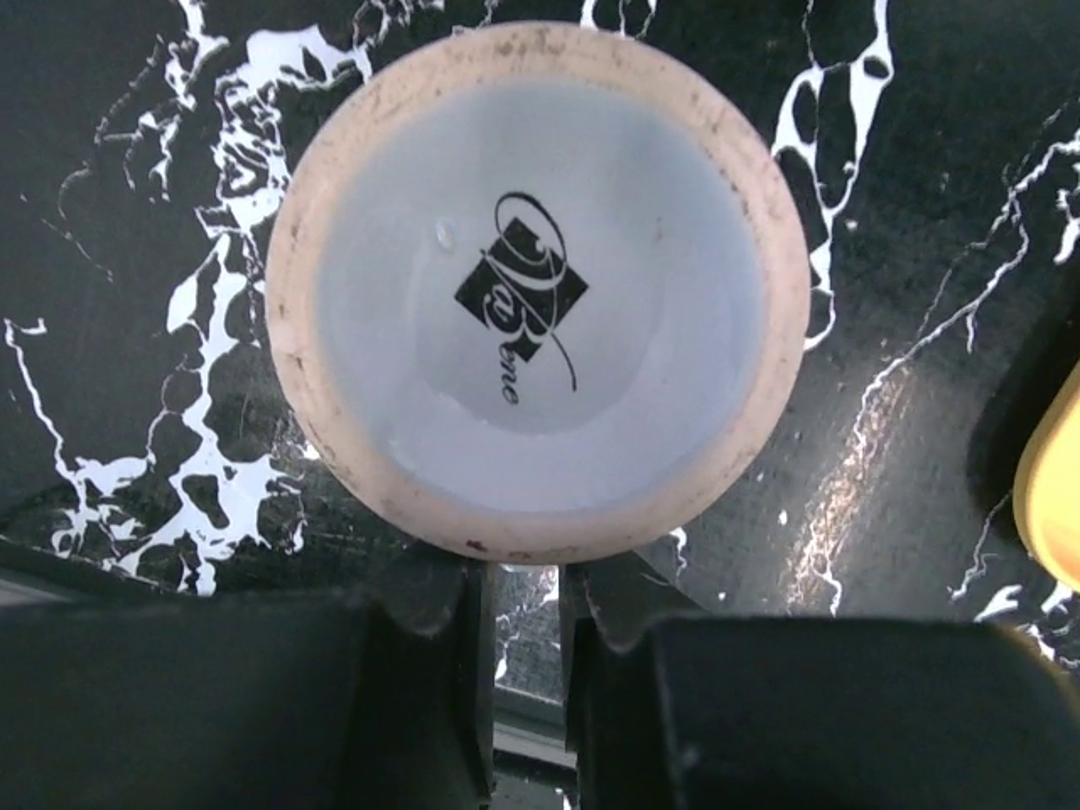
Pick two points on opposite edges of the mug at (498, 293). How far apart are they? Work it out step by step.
Physical size ≈ 6.4 cm
Opposite edges: (267, 293), (809, 293)
Size in the image = 809 - 267 = 542 px
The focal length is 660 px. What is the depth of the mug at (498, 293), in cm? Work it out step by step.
Distance = focal length · physical size / size in the image = 660 · 6.4 / 542 = 7.8 cm
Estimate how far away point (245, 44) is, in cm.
15.7
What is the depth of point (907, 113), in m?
0.17
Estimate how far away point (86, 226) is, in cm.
16.6
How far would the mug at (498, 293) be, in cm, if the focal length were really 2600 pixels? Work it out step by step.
Distance = focal length · physical size / size in the image = 2600 · 6.4 / 542 = 30.7 cm
